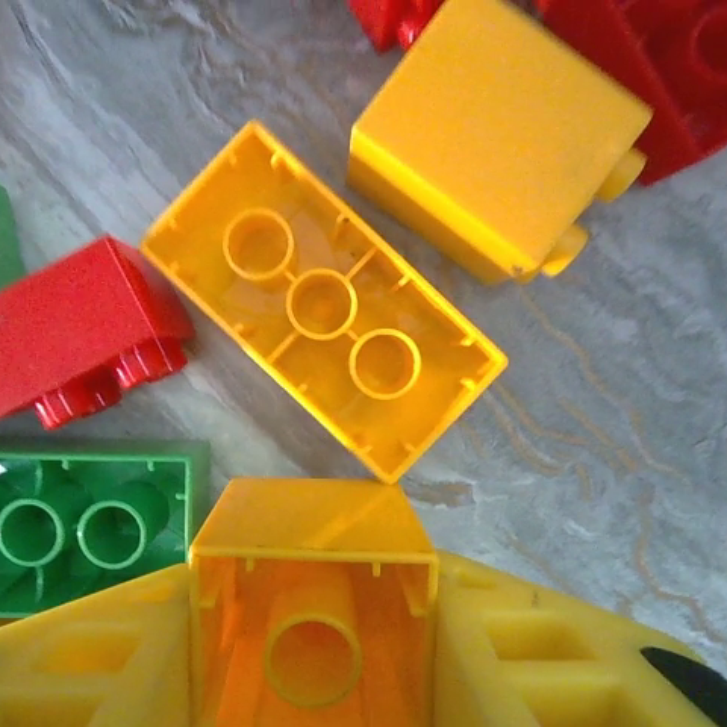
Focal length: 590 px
Is the long yellow-orange brick seen at (324, 318) small enough across to fit a 2 in opening? Answer in JSON.
Answer: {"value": true}
Give the depth of the long yellow-orange brick seen at (324, 318) relative to the camera. Measure in inches. A rough figure will do. Answer in JSON.
Answer: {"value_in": 4}
Estimate the camera's range to the green brick seen at (29, 521). Measure in inches. A rough figure will do. Answer in JSON.
Answer: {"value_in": 5}
